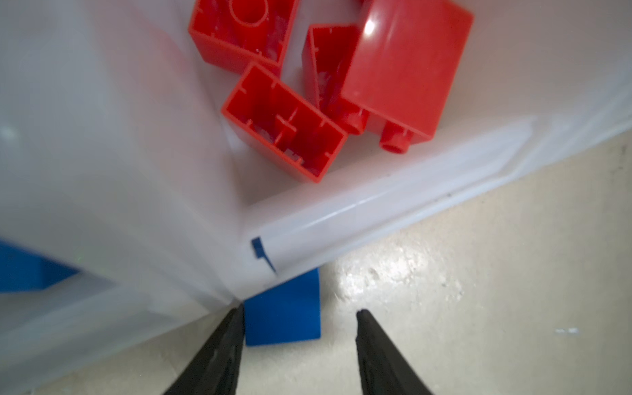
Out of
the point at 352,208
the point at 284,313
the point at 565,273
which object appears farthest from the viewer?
the point at 565,273

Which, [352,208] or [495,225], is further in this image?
[495,225]

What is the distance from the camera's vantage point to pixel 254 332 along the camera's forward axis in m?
0.094

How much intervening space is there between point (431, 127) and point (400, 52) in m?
0.023

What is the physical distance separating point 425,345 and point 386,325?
0.081ft

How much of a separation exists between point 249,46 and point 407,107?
6.2 cm

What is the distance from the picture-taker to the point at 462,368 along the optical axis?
130 millimetres

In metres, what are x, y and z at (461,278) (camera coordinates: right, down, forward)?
(0.077, 0.040, 0.127)

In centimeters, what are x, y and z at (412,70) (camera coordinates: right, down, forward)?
(2.9, -3.6, 7.1)

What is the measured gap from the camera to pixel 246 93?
0.227ft

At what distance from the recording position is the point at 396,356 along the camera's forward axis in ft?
0.229

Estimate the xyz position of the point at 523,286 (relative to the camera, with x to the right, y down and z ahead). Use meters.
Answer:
(0.114, 0.046, 0.134)

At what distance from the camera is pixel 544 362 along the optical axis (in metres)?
0.139

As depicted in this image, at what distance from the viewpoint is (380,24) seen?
0.223 feet

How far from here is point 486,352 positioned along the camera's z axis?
0.433ft

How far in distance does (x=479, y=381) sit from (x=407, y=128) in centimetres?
14.3

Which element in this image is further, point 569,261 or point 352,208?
point 569,261

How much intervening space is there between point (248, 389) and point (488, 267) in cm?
13.7

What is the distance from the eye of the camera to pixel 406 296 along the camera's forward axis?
0.122 metres

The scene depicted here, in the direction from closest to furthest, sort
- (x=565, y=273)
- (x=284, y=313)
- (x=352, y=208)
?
(x=352, y=208), (x=284, y=313), (x=565, y=273)

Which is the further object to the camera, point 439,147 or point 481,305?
point 481,305

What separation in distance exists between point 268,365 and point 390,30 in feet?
0.450

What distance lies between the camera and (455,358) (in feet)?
0.423
